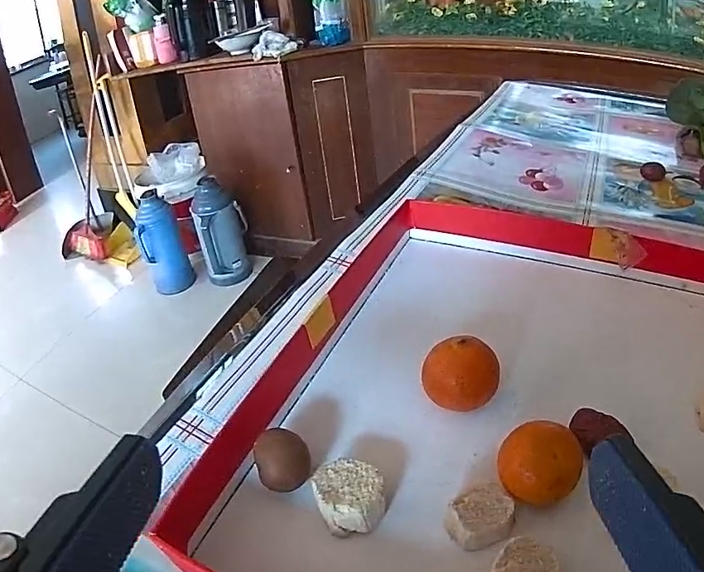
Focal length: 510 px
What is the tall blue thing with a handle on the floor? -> A thermos flask
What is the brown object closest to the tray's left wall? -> A brown egg
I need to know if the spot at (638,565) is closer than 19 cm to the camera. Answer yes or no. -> yes
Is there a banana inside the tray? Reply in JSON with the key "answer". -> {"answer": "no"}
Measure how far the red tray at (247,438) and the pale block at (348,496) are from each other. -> approx. 5.5 cm
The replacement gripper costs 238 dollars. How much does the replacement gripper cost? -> The replacement gripper costs 238 dollars.
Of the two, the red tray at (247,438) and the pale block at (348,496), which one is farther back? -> the red tray
